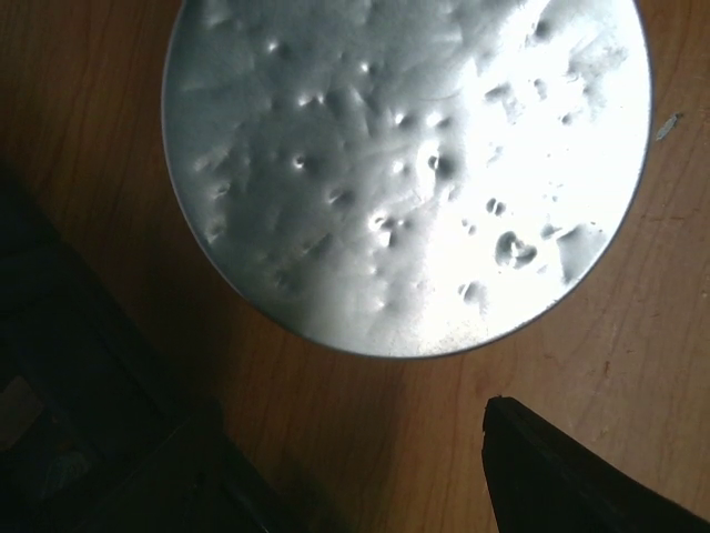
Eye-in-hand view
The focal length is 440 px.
Of the spot at x=151, y=243 and the spot at x=180, y=473, nearest the camera position is the spot at x=180, y=473.
The image puts the spot at x=252, y=73 at a depth of 79 mm.
The camera's distance to the spot at x=517, y=132 comes out to 73 mm.
The estimated distance from the spot at x=517, y=132 to the spot at x=173, y=98 is 61 mm.
The distance between the lens and the spot at x=173, y=98 is 79 mm.
Seen from the camera, of the spot at x=80, y=299 and the spot at x=307, y=90 the further one is the spot at x=80, y=299.
distance from the spot at x=180, y=473 to the spot at x=151, y=243 is roughly 99 mm
As the crow flies, the spot at x=252, y=73 to the spot at x=307, y=90 is 11 mm.
